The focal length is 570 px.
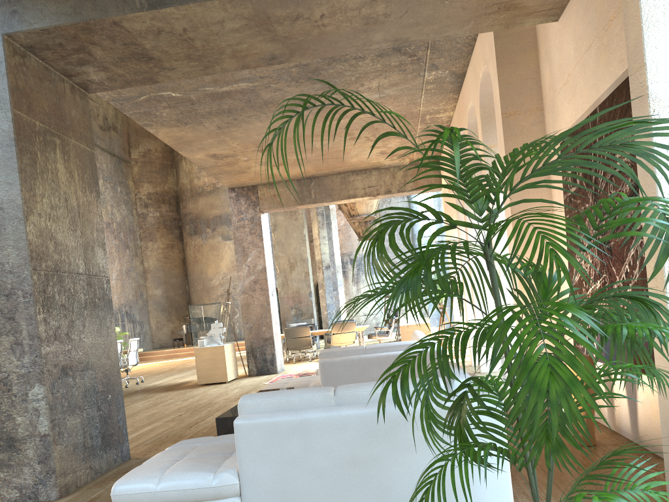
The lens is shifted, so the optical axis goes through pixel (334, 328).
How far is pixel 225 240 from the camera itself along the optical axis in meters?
25.4

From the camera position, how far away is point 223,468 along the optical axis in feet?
9.83

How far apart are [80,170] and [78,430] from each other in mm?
2149

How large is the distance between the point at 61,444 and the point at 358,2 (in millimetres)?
3795

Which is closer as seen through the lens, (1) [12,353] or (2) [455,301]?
(1) [12,353]

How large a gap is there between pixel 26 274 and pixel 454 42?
4860 mm

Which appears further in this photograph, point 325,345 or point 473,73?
point 325,345

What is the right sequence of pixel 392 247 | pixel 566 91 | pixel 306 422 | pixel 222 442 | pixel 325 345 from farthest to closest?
pixel 325 345 → pixel 566 91 → pixel 222 442 → pixel 306 422 → pixel 392 247

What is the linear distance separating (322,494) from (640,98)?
7.70 ft

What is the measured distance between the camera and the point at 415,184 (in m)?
11.3

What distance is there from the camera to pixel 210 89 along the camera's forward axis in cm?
670

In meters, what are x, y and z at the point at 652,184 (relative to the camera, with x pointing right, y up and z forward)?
(1.38, 0.63, 2.49)

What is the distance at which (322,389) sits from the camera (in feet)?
9.95

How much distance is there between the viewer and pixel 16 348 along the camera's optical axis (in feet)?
13.3

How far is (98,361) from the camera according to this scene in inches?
189

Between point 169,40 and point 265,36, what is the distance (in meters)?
0.72

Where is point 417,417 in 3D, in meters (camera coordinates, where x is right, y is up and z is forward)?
(0.41, -0.44, 2.82)

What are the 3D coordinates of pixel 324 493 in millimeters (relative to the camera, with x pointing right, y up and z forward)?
(-51, -829, 2883)

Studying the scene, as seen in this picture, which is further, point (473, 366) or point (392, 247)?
point (473, 366)

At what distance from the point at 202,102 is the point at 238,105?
0.45m

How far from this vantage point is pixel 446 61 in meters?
6.60

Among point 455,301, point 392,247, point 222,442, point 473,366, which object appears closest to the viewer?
point 392,247

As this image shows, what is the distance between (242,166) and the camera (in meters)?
10.1
